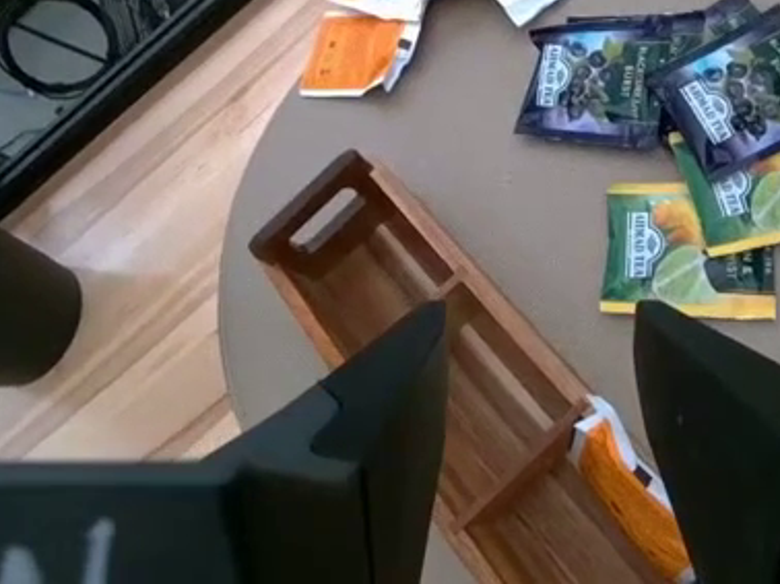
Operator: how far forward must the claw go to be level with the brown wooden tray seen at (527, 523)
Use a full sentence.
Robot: Along the tool axis, the brown wooden tray seen at (527, 523) sits beyond the tool tip by 0.127 m.
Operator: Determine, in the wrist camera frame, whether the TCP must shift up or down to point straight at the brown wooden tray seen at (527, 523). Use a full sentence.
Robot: For pointing at the brown wooden tray seen at (527, 523), the required shift in the wrist image is down.
